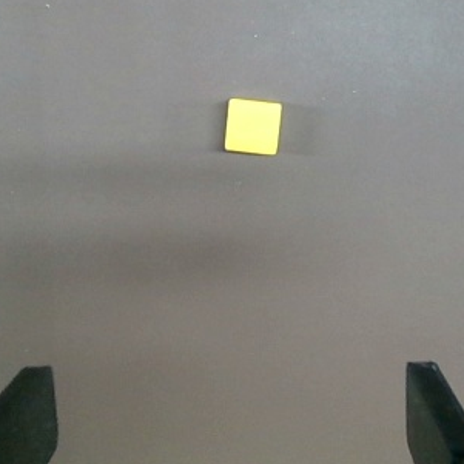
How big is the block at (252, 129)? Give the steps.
Real size ≈ 4.9 cm
Edge pixels: (250, 153), (255, 101)
Apparent size = √((255 − 250)² + (153 − 101)²) = 52 px
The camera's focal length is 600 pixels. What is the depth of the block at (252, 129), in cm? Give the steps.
Depth = focal length × real size / apparent size = 600 × 4.9 / 52 = 56.5 cm
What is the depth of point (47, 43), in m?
0.60
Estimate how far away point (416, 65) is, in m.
0.60
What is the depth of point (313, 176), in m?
0.62
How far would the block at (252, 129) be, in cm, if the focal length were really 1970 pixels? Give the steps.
Depth = focal length × real size / apparent size = 1970 × 4.9 / 52 = 185.6 cm
